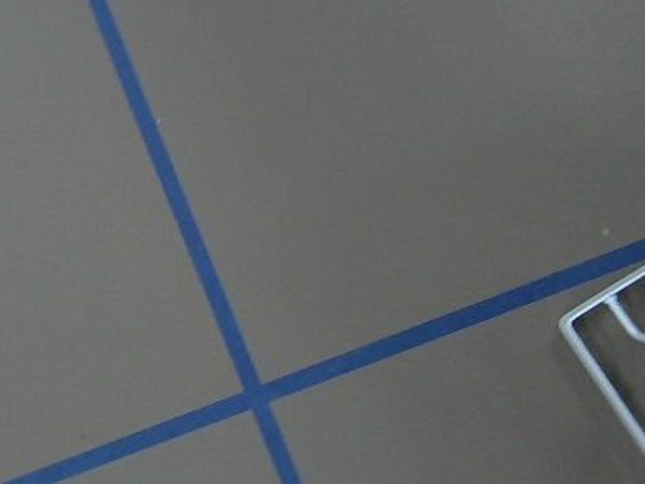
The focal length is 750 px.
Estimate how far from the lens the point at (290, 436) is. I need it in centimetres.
38.1 cm
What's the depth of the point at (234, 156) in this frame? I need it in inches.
15.0 in
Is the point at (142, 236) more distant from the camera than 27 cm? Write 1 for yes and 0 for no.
1
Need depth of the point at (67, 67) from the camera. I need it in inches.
15.1 in
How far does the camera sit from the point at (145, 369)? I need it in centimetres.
38.3 cm
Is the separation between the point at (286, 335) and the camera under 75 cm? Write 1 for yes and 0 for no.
1
